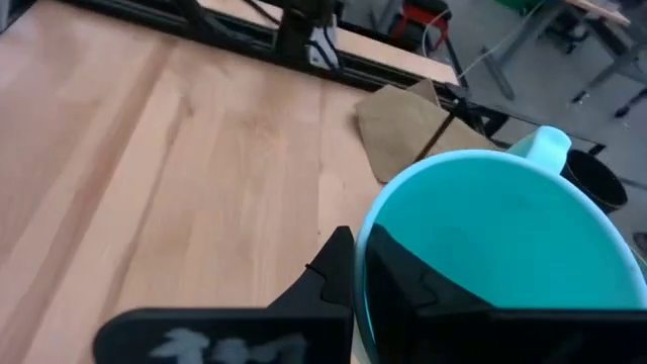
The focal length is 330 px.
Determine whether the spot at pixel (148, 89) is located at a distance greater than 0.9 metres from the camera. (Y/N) N.
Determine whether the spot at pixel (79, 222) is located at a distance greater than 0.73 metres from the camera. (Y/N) N.
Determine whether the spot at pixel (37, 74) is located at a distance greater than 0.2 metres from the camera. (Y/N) Y.
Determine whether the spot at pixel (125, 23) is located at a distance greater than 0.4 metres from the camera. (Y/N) Y.
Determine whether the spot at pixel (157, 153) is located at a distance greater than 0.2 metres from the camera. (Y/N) Y.
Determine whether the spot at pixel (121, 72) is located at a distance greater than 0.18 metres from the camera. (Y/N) Y.
